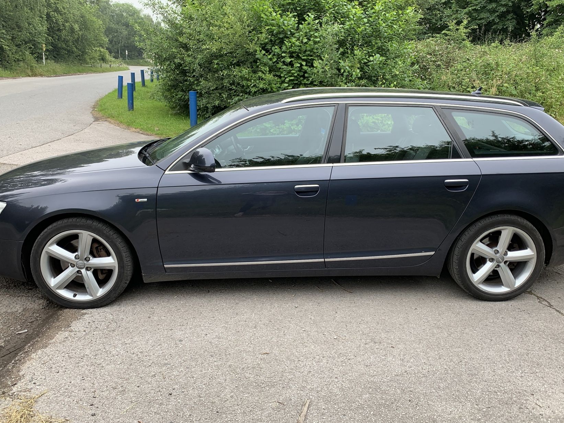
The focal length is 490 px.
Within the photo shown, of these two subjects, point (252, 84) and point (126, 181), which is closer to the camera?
point (126, 181)

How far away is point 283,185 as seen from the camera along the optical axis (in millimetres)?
3604

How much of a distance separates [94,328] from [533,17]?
34.1 meters

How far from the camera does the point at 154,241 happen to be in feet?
11.9

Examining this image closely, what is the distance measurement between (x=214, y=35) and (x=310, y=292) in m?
7.77

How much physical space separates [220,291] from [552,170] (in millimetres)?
2803

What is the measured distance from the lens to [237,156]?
3718 millimetres

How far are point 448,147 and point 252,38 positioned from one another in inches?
270

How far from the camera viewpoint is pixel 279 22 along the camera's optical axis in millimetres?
9215

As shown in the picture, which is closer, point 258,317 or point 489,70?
point 258,317

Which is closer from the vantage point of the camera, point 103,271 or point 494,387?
point 494,387

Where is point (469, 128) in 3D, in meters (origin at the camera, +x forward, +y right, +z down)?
(3.86, 1.50, -0.66)

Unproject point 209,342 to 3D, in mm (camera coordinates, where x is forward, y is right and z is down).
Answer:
(3254, -482, 867)

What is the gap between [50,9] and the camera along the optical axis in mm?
49588

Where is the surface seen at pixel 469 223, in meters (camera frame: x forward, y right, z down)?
(3.78, 1.46, 0.10)

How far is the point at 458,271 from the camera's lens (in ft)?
12.7

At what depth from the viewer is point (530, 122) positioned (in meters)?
3.91

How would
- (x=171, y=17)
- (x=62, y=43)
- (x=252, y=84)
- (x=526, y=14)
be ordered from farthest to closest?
(x=62, y=43) → (x=526, y=14) → (x=171, y=17) → (x=252, y=84)

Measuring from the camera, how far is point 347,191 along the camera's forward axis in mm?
3632

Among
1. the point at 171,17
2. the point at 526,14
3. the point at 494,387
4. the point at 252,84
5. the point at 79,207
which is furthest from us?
the point at 526,14

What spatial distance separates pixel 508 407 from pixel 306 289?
179 cm

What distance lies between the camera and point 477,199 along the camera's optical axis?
12.2ft

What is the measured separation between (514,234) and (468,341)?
1.06m
